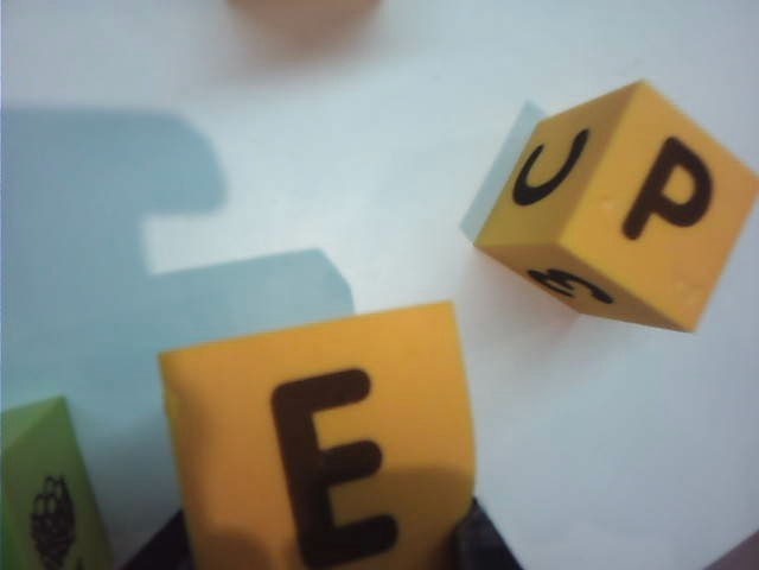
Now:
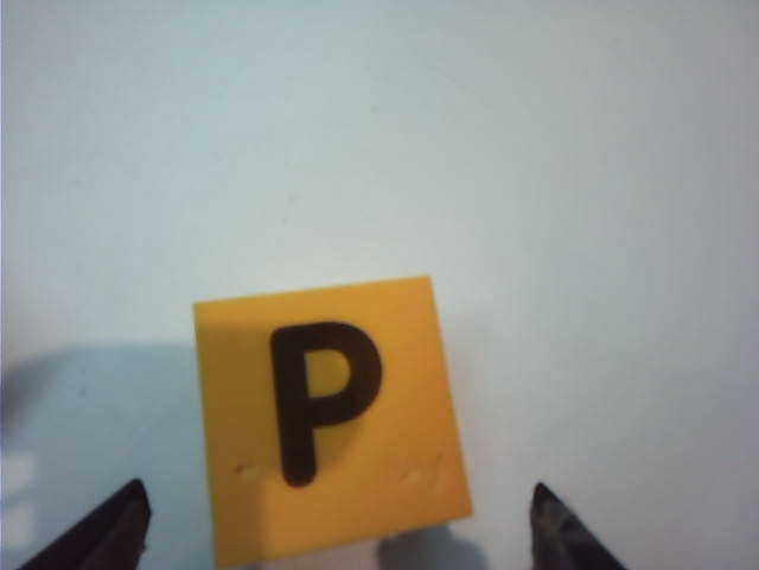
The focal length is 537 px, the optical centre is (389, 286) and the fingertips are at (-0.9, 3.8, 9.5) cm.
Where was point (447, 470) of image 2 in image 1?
[697, 297]
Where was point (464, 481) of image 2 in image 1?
[700, 309]
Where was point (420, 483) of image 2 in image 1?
[680, 290]
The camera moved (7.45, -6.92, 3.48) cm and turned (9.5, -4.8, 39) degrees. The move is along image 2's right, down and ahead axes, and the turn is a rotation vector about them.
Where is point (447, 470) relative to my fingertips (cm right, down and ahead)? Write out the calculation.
In image 1: (697, 297)
Lens distortion: small
With the camera's turn undone = (697, 297) rotated by (-9.5, 4.8, -39) degrees = (716, 163)
Shift in y = 163 - 470 = -307 px
Pixels from centre = 163 - 286 = -123 px
Depth = (focal length × move down - pixels from centre × move ahead) / shift = (537 × (-6.92) - (-123) × 3.48) / (-307) = (-3716.04 - (-428.04)) / (-307) = -3288 / (-307) = 10.7 cm
Right of the camera = (x - centre x) × depth / focal length = (447 - 389) × 10.7 / 537 = 1.2 cm
Down from the camera = (y - centre y) × depth / focal length = (470 - 286) × 10.7 / 537 = 3.7 cm
Offset = (right, down, depth) - fingertips = (1.2, 3.7, 10.7) - (-0.9, 3.8, 9.5) = (2.1, -0.1, 1.2) cm
Between the fingers? maybe
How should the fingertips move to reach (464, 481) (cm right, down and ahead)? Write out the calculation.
In image 1: (700, 309)
Lens distortion: small
With the camera's turn undone = (700, 309) rotated by (-9.5, 4.8, -39) degrees = (727, 170)
Shift in y = 170 - 481 = -311 px
Pixels from centre = 170 - 286 = -116 px
Depth = (focal length × move down - pixels from centre × move ahead) / shift = (537 × (-6.92) - (-116) × 3.48) / (-311) = (-3716.04 - (-403.68)) / (-311) = -3312.36 / (-311) = 10.7 cm
Right of the camera = (x - centre x) × depth / focal length = (464 - 389) × 10.7 / 537 = 1.5 cm
Down from the camera = (y - centre y) × depth / focal length = (481 - 286) × 10.7 / 537 = 3.9 cm
Offset = (right, down, depth) - fingertips = (1.5, 3.9, 10.7) - (-0.9, 3.8, 9.5) = (2.4, 0.1, 1.2) cm
Between the fingers? maybe
